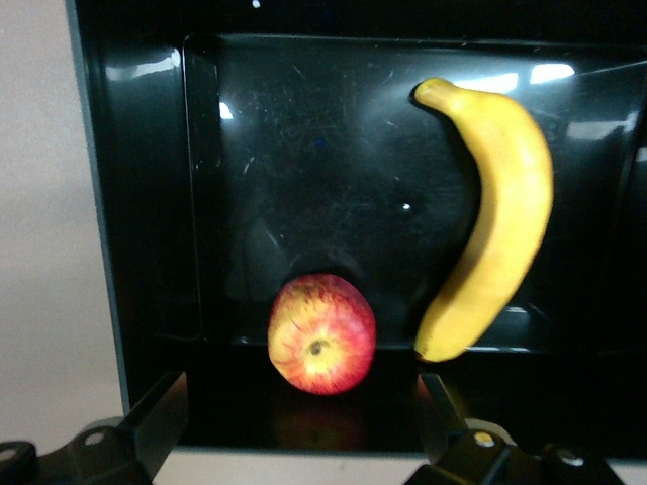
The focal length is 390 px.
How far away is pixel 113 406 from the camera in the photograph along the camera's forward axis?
332 mm

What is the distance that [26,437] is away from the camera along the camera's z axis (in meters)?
0.342

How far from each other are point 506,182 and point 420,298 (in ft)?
0.350

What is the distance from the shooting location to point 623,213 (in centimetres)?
27.0

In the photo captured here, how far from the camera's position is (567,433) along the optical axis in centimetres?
23.1

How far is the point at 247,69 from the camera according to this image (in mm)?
253

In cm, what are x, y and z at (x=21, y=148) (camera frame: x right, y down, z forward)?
(-21.3, -6.9, 27.1)

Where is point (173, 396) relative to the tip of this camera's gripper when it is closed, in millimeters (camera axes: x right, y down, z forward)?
(-43, -10, -28)

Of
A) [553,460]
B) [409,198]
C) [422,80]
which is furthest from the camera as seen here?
[409,198]

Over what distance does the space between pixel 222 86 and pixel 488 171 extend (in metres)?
0.178

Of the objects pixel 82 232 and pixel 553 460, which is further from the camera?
pixel 82 232

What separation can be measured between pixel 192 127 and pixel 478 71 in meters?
0.192

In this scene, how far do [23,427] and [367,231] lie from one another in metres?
0.344

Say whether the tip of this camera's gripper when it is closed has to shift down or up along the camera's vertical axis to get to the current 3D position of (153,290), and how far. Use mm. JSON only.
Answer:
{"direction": "up", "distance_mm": 37}

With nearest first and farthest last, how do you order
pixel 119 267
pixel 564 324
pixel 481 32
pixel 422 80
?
pixel 119 267, pixel 481 32, pixel 422 80, pixel 564 324

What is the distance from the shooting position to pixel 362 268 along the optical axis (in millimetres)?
289

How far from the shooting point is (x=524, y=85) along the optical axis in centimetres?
25.2

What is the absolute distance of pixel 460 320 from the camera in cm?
26.1

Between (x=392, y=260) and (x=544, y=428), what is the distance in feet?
0.460

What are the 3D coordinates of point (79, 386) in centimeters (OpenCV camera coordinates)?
(-20.8, 11.8, 32.7)

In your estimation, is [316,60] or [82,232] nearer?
[316,60]

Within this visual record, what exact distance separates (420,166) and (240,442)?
0.205 meters

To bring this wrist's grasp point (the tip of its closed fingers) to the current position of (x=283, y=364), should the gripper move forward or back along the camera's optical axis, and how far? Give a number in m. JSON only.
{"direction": "forward", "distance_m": 0.074}

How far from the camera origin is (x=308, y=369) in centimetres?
23.7

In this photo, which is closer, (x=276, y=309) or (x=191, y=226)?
(x=276, y=309)

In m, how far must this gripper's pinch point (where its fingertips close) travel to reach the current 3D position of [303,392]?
0.102

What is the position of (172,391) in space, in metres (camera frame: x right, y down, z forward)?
(-0.054, 0.050, 0.135)
